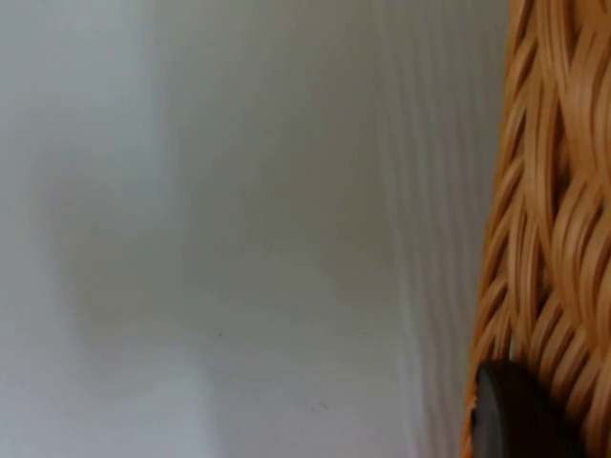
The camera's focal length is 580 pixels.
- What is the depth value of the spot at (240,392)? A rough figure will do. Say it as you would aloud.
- fourteen centimetres
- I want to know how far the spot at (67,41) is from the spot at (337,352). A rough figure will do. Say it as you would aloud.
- nine centimetres
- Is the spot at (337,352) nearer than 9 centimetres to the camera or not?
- nope
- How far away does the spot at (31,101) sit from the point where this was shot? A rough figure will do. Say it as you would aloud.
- eleven centimetres
